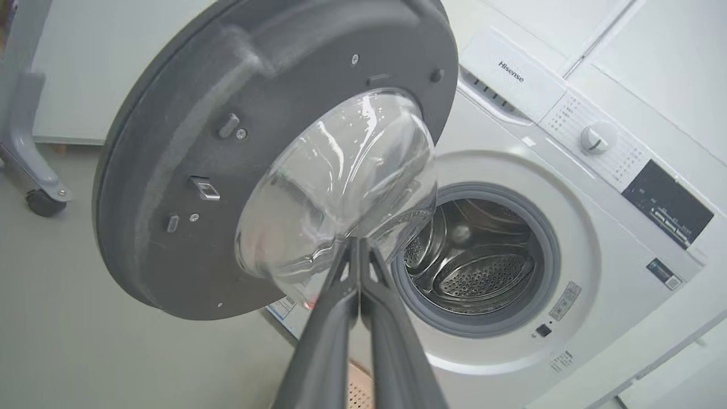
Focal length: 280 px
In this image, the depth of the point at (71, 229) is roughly 568 mm.
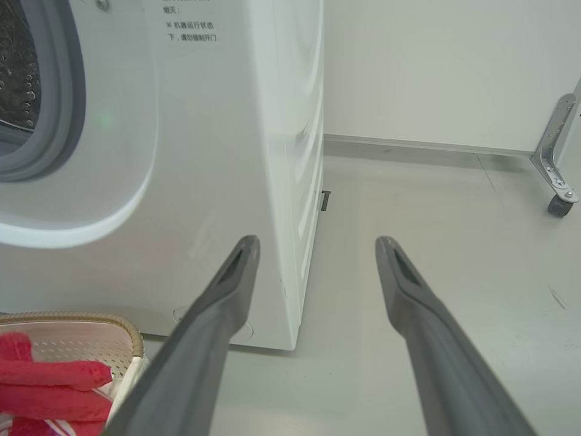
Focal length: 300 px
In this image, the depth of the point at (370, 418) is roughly 380 mm.
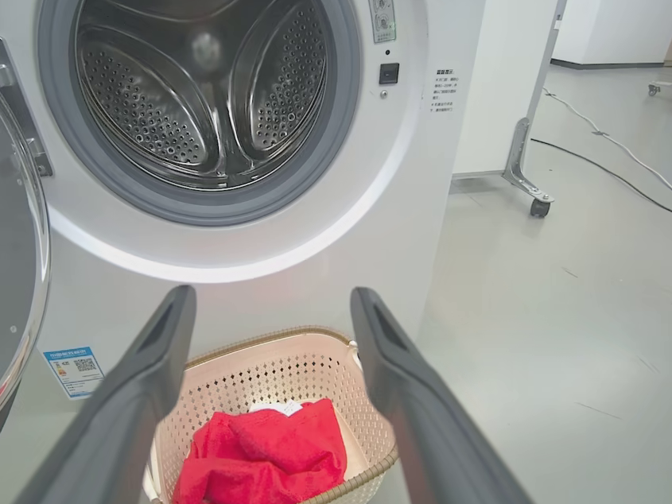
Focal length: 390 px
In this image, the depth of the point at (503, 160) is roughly 1213 mm.
